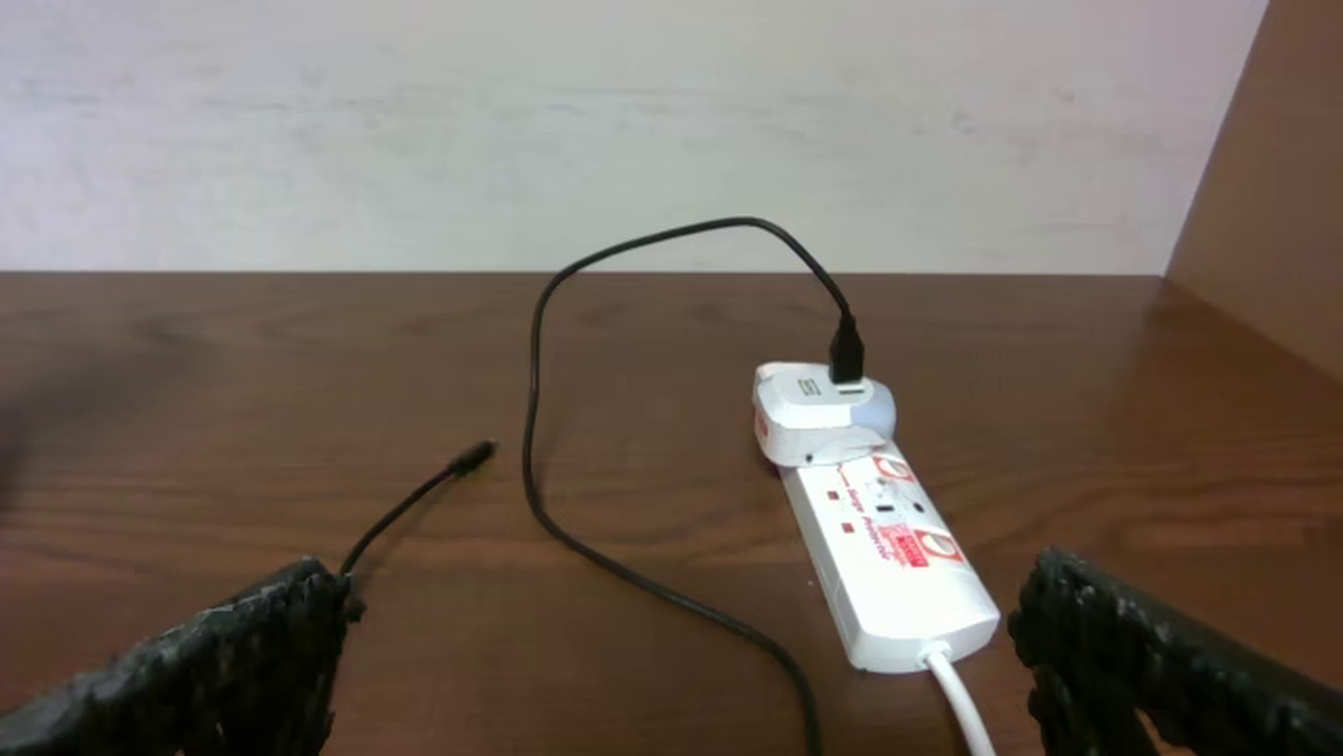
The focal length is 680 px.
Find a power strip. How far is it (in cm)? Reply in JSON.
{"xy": [907, 597], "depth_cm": 27.4}
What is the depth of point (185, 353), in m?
0.488
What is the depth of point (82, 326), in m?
0.527
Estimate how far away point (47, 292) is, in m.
0.578
